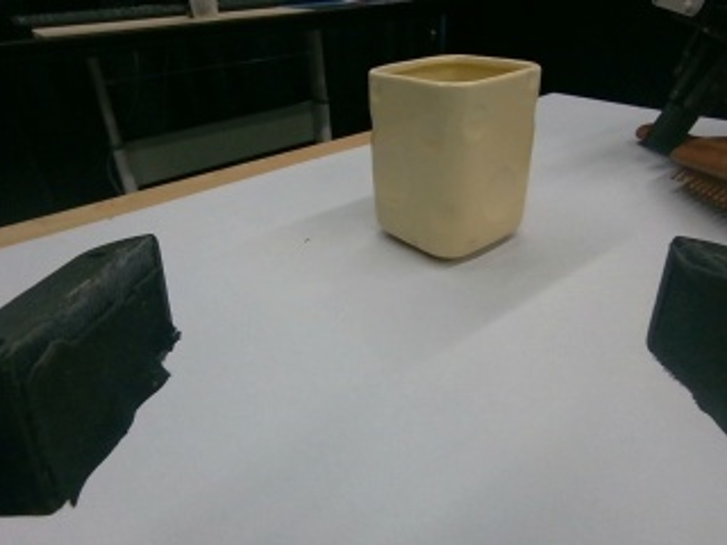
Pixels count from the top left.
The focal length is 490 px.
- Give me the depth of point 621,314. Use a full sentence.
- From the viewpoint of this photo, point 621,314 is 26.1 centimeters away.
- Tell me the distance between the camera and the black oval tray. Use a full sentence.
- There isn't a black oval tray in this view.
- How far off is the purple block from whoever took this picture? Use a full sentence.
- I don't see any purple block in this image.
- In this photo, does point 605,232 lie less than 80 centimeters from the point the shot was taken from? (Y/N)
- Y
